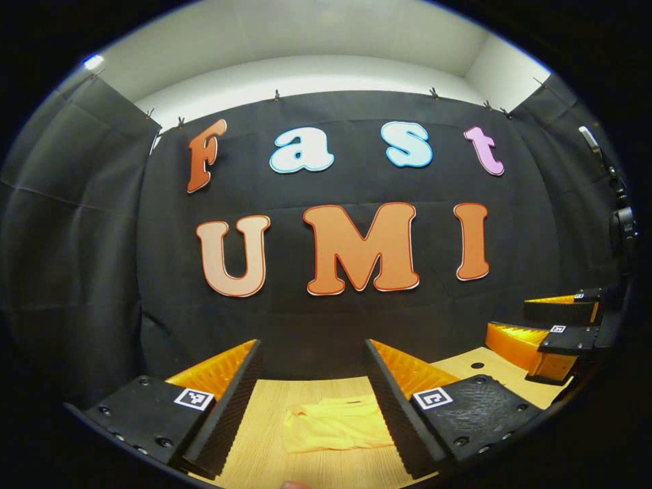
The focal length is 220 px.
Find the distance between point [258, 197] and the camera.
Point [258, 197] sits about 73.5 cm away.
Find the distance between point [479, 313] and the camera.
Point [479, 313] sits about 63.7 cm away.
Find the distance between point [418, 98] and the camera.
Point [418, 98] sits about 74.0 cm away.
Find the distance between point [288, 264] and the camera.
Point [288, 264] sits about 70.2 cm away.
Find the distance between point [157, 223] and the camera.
Point [157, 223] sits about 70.8 cm away.
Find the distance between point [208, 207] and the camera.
Point [208, 207] sits about 74.4 cm away.
